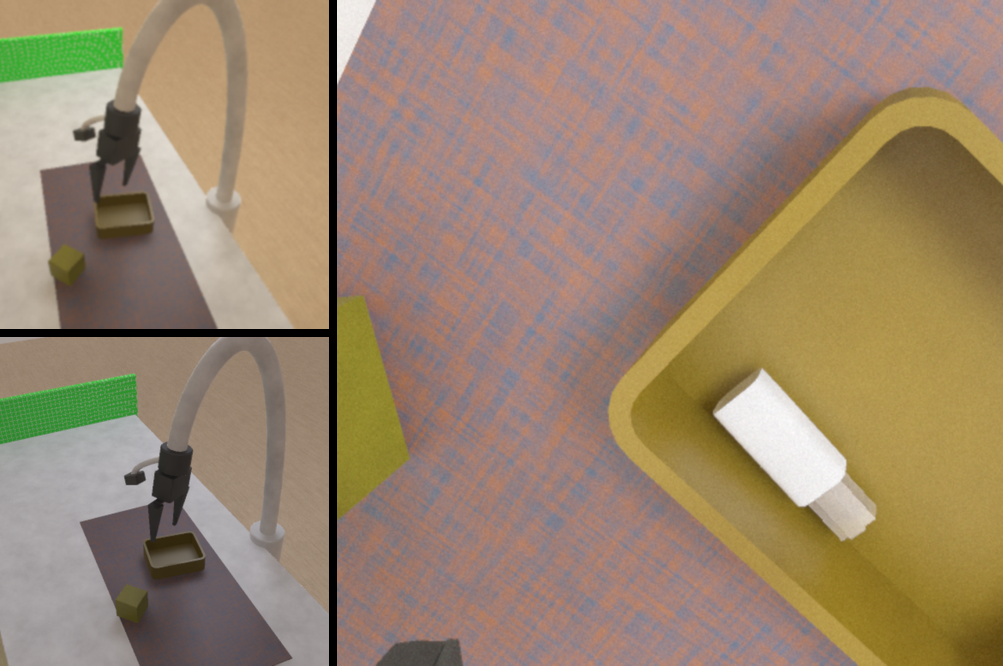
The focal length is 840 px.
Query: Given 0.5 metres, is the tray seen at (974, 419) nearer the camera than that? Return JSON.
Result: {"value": true}
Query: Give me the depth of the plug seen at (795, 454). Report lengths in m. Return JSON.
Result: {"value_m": 0.214}
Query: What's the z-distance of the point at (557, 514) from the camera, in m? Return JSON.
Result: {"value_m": 0.258}
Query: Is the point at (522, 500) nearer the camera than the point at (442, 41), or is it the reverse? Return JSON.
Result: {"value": "point at (442, 41)"}
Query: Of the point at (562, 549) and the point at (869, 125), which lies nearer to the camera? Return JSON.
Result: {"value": "point at (869, 125)"}
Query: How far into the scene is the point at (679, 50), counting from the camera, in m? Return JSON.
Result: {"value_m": 0.204}
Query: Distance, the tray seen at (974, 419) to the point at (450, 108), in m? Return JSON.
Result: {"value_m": 0.159}
